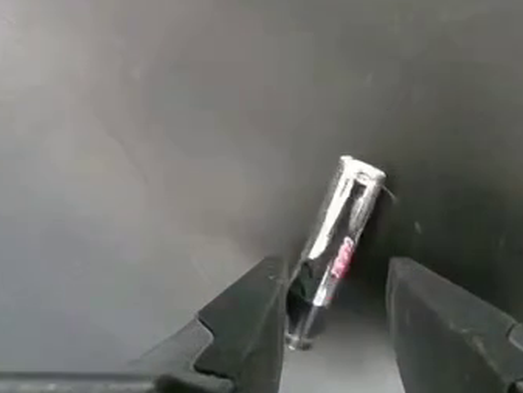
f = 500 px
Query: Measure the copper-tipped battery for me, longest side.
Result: around 4.5cm
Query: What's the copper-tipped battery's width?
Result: around 1.1cm
